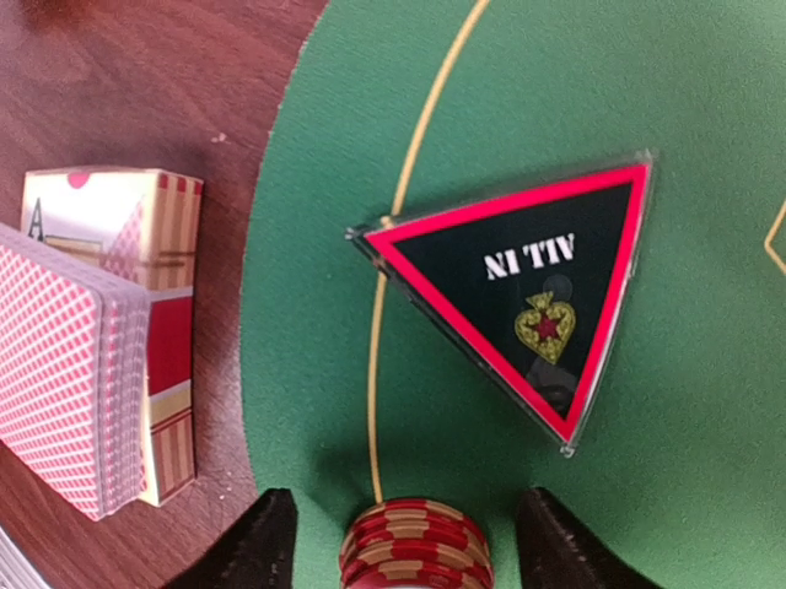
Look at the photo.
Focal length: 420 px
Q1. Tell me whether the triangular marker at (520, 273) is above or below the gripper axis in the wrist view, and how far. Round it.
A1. 2 inches up.

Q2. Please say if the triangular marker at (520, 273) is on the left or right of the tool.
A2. Right.

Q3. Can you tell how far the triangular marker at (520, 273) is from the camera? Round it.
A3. 3 inches.

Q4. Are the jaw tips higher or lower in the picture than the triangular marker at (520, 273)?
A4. Lower.

